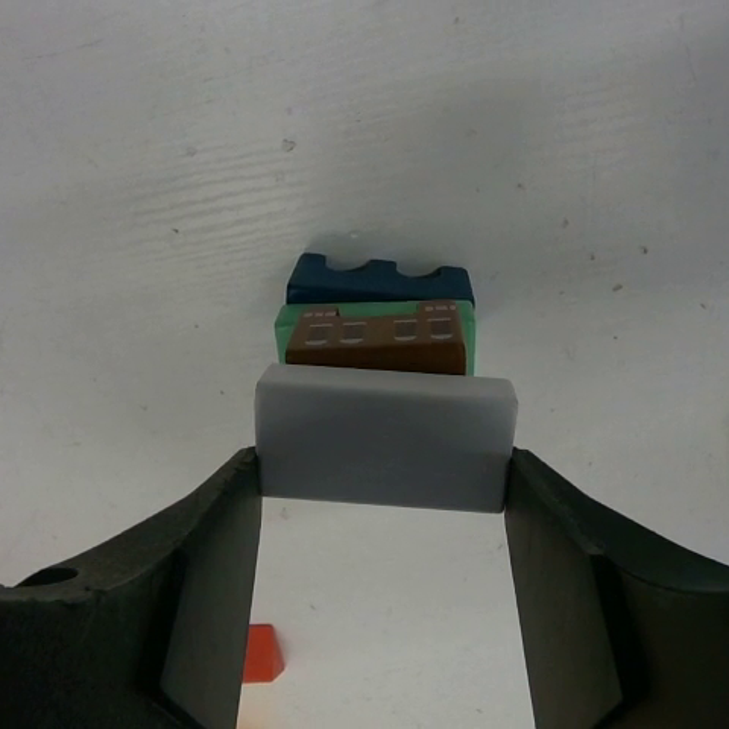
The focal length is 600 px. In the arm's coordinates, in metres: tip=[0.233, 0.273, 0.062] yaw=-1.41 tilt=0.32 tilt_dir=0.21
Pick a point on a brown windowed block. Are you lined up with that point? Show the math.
Brown windowed block: pixel (421, 340)
Where the gripper would land: (389, 445)
Gap right in the picture ~ 0.008 m
Gap up in the picture ~ 0.019 m
Picture right, in the arm's axes = (cos(yaw), sin(yaw)) = (cos(-1.41), sin(-1.41)) = (0.160, -0.987)
Picture up, in the arm's axes = (-sin(yaw), cos(yaw)) = (0.987, 0.160)
Move = gap right * picture right + gap up * picture up = 0.008 * (0.160, -0.987) + 0.019 * (0.987, 0.160) = (0.020, -0.005) m
Target = tip + move = (0.233, 0.273) + (0.020, -0.005) = (0.253, 0.268) m
Distance to move = sqrt(0.020**2 + (-0.005)**2) = 0.021 m
Lined up (within 0.02 m)? 0.021 >= 0.02, so no
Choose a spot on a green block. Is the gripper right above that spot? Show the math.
Green block: pixel (289, 312)
Where the gripper would land: (389, 445)
Gap right in the picture ~ -0.031 m
Gap up in the picture ~ 0.015 m
Picture right, in the arm's axes = (cos(yaw), sin(yaw)) = (cos(-1.41), sin(-1.41)) = (0.160, -0.987)
Picture up, in the arm's axes = (-sin(yaw), cos(yaw)) = (0.987, 0.160)
Move = gap right * picture right + gap up * picture up = -0.031 * (0.160, -0.987) + 0.015 * (0.987, 0.160) = (0.010, 0.033) m
Target = tip + move = (0.233, 0.273) + (0.010, 0.033) = (0.243, 0.306) m
Distance to move = sqrt(0.010**2 + 0.033**2) = 0.034 m
Lined up (within 0.02 m)? 0.034 >= 0.02, so no
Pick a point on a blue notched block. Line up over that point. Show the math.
Blue notched block: pixel (374, 281)
Where the gripper would land: (389, 445)
Gap right in the picture ~ -0.006 m
Gap up in the picture ~ 0.018 m
Picture right, in the arm's axes = (cos(yaw), sin(yaw)) = (cos(-1.41), sin(-1.41)) = (0.160, -0.987)
Picture up, in the arm's axes = (-sin(yaw), cos(yaw)) = (0.987, 0.160)
Move = gap right * picture right + gap up * picture up = -0.006 * (0.160, -0.987) + 0.018 * (0.987, 0.160) = (0.017, 0.009) m
Target = tip + move = (0.233, 0.273) + (0.017, 0.009) = (0.250, 0.282) m
Distance to move = sqrt(0.017**2 + 0.009**2) = 0.019 m
Already lined up (within 0.02 m)? 0.019 < 0.02, so yes
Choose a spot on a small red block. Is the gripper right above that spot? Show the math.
Small red block: pixel (263, 661)
Where the gripper would land: (389, 445)
Gap right in the picture ~ -0.067 m
Gap up in the picture ~ -0.195 m
Picture right, in the arm's axes = (cos(yaw), sin(yaw)) = (cos(-1.41), sin(-1.41)) = (0.160, -0.987)
Picture up, in the arm's axes = (-sin(yaw), cos(yaw)) = (0.987, 0.160)
Move = gap right * picture right + gap up * picture up = -0.067 * (0.160, -0.987) + (-0.195) * (0.987, 0.160) = (-0.203, 0.035) m
Target = tip + move = (0.233, 0.273) + (-0.203, 0.035) = (0.030, 0.308) m
Distance to move = sqrt((-0.203)**2 + 0.035**2) = 0.206 m
Lined up (within 0.02 m)? 0.206 >= 0.02, so no
